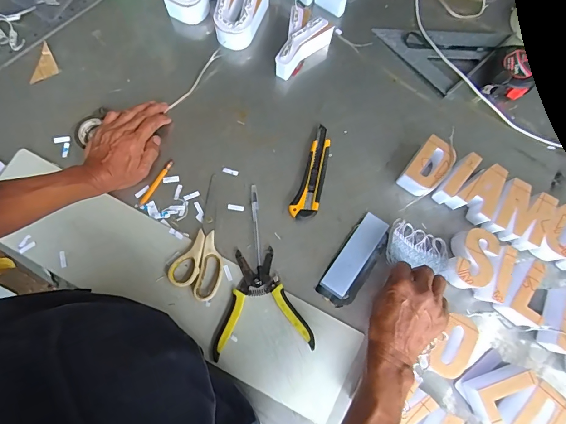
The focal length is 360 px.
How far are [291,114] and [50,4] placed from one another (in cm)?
45.9

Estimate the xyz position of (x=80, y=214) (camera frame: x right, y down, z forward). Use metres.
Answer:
(-0.310, 0.005, 0.558)

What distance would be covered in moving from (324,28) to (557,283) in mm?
547

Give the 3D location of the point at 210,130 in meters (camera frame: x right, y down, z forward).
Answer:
(-0.120, -0.136, 0.603)

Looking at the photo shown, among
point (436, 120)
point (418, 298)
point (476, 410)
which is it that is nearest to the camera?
point (418, 298)

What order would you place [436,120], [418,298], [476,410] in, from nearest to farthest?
[418,298] < [476,410] < [436,120]

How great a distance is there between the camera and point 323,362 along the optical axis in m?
0.52

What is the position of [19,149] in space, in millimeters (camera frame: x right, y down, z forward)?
(-420, -99, 578)

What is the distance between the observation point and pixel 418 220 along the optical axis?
56.9 centimetres

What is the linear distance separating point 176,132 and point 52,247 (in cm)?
25.8

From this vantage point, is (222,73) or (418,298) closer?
(418,298)

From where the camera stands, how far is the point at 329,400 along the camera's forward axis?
0.51 meters

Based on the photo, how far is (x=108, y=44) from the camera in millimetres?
626

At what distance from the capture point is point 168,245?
551 mm

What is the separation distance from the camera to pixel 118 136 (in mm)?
535

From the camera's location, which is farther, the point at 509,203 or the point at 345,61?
the point at 345,61

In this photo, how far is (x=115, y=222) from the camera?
55.8 cm

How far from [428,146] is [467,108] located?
0.14 metres

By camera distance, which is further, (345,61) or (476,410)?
(345,61)

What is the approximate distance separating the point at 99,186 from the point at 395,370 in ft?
1.53

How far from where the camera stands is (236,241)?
55.7 cm

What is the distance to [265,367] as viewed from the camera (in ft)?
1.71

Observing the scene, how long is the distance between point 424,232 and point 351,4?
0.43 m
